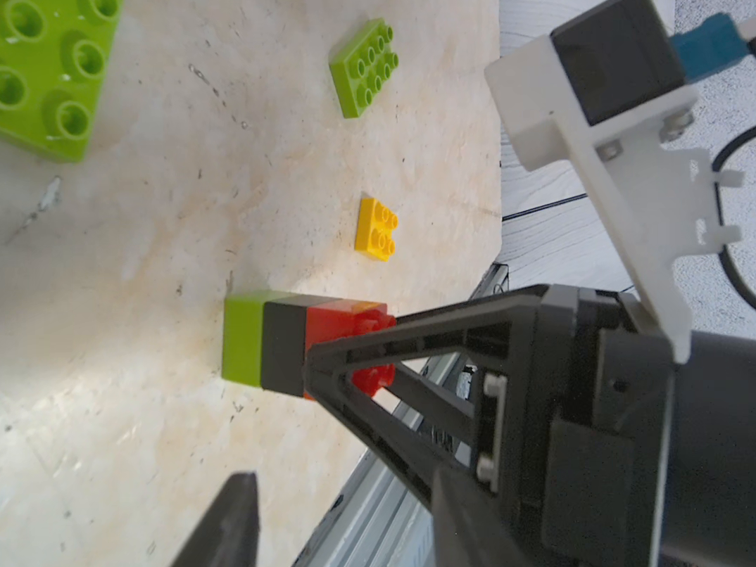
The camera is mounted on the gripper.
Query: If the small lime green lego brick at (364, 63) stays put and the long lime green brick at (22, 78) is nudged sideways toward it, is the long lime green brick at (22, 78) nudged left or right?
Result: Right
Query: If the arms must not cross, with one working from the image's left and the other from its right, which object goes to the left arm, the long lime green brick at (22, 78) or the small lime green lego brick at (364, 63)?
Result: The long lime green brick
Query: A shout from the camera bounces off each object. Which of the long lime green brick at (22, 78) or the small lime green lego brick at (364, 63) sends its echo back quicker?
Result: The long lime green brick
